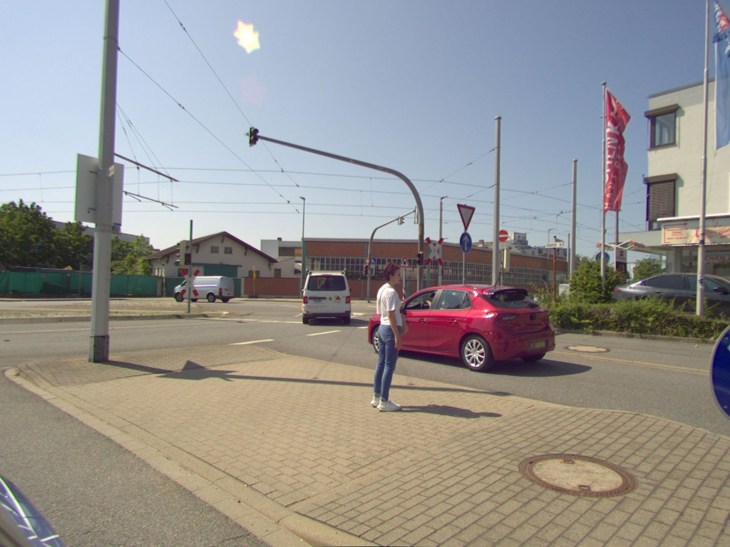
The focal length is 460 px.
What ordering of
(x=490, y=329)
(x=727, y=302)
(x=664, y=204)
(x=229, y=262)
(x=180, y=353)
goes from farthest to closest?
(x=229, y=262)
(x=664, y=204)
(x=727, y=302)
(x=180, y=353)
(x=490, y=329)

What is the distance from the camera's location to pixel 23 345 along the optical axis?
11.9 m

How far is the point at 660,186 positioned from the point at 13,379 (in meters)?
26.8

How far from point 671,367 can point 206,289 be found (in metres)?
31.8

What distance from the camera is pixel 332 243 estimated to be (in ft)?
145

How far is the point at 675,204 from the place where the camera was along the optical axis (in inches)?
986

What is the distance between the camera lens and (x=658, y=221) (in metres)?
20.8

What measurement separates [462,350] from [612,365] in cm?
314

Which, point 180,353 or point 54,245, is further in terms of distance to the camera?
point 54,245

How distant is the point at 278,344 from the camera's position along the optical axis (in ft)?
41.7

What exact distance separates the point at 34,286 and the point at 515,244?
39.5m

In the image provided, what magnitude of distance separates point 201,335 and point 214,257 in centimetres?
4326

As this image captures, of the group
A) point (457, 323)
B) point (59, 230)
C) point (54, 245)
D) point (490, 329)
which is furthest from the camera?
point (59, 230)

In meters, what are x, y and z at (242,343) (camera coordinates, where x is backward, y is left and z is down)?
(-12.93, 3.44, 1.92)

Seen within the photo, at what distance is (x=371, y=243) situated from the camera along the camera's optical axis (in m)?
43.9

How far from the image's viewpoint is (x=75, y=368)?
8384 millimetres

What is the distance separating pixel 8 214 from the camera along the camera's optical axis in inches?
2319

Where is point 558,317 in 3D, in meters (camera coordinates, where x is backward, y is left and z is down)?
(-7.39, -3.18, 0.70)

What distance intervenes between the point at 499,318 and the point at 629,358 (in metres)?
3.68

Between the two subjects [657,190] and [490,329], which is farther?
[657,190]

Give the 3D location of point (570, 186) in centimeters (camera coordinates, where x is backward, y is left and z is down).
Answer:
(-2493, -1138, -466)

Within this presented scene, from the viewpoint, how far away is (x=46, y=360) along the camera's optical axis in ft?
32.5

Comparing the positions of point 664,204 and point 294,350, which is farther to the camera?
point 664,204
